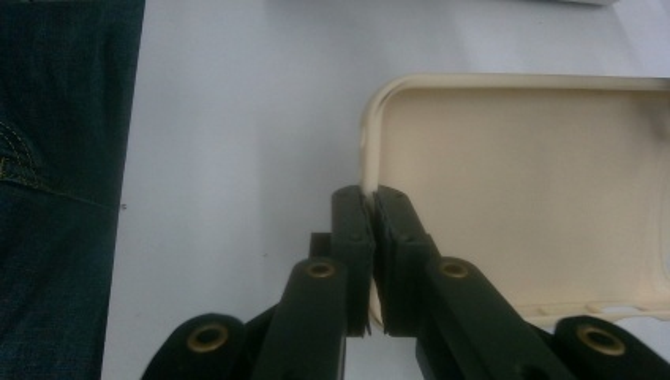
Q: Estimate, in the real 3D scene, the distance from point 90,243 to the case at 512,190.
A. 4 inches
B. 9 inches
A: B
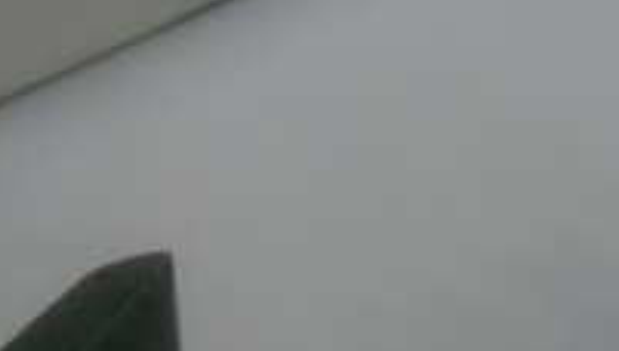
Q: Estimate, in the real 3D scene, the distance from point 525,143 to point 408,272. Answer in inches. Roughly is fine.
A: 3 inches.
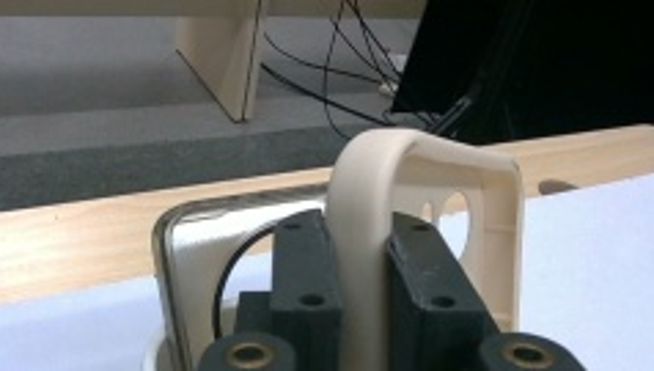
Q: Estimate, in the real 3D scene, the distance from the beige rectangular phone case at 364,254 to point 303,86.
A. 41 inches
B. 81 inches
C. 113 inches
D. 57 inches
A: B
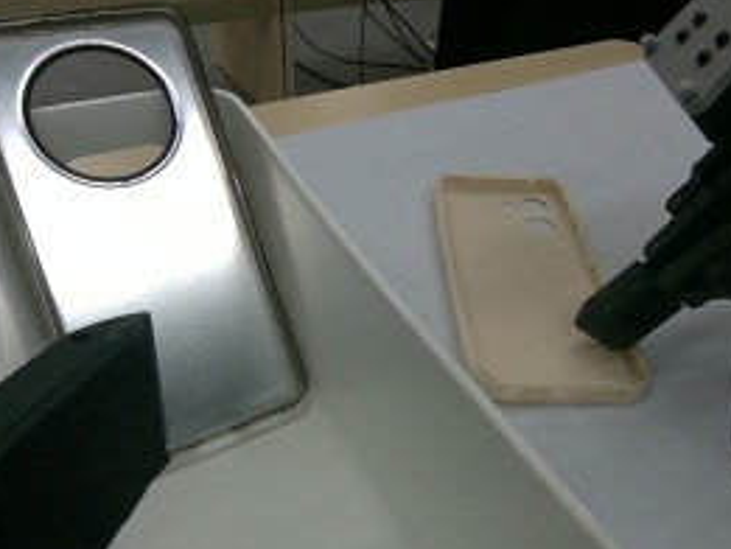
Q: Estimate, in the real 3D scene, the distance from point 415,141 to the silver phone case at 144,250.
A. 17 inches
B. 10 inches
A: B
